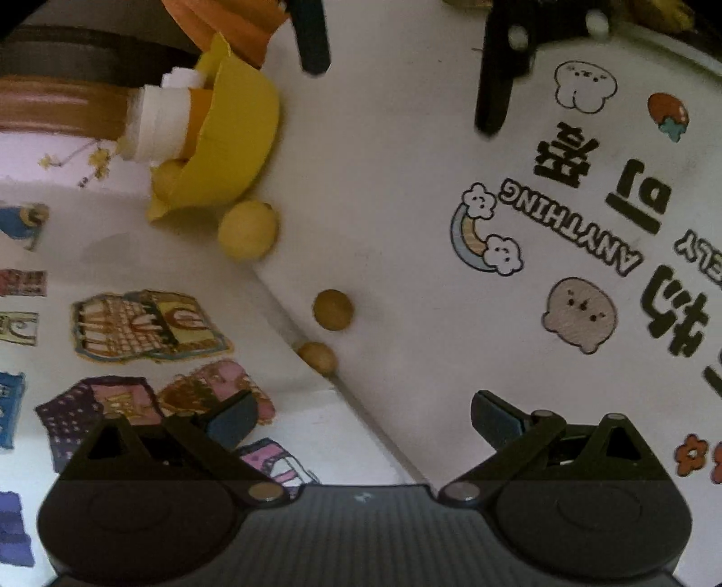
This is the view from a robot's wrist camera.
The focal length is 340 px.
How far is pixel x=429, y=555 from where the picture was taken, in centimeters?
I'd say 4.1 cm.
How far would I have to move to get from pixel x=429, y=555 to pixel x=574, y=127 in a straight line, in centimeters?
roughly 19.8 cm
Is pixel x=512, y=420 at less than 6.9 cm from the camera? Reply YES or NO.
NO
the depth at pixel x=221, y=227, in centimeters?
Its depth is about 29.0 cm.
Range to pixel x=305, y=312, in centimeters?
Depth: 27.9 cm.
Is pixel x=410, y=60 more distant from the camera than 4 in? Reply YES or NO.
YES
